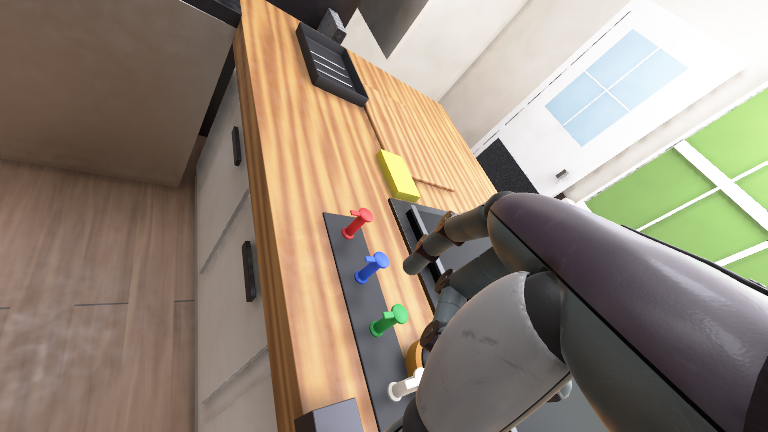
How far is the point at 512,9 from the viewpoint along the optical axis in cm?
293.1

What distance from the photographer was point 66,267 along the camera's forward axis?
3.554 feet

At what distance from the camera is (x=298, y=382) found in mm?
462

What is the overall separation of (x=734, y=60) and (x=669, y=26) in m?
0.445

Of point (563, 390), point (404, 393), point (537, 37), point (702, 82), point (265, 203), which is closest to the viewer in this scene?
point (563, 390)

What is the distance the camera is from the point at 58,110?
1.081 meters

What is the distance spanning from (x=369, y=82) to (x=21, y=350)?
1.491m

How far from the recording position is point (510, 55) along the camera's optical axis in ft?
9.735

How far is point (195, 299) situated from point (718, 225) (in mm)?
2704

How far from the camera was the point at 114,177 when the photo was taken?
53.66 inches

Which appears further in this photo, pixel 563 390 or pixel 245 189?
pixel 245 189

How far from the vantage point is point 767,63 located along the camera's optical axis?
1.758 meters

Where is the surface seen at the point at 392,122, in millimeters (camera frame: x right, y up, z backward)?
(34, 373, -1244)

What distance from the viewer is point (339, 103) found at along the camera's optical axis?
109.6cm

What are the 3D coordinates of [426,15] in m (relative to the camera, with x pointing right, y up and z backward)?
(0.371, 1.751, -2.726)

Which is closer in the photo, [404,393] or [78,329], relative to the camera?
[404,393]

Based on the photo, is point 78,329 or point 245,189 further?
point 78,329

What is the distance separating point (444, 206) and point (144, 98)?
1.159m

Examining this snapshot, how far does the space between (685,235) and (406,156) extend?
188.0 cm

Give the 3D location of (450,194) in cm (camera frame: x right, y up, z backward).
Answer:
(26.0, 8.4, -122.1)

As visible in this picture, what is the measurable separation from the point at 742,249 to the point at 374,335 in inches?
87.88

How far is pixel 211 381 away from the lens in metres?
0.930

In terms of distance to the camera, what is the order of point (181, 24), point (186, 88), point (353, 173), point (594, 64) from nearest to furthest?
point (353, 173), point (181, 24), point (186, 88), point (594, 64)
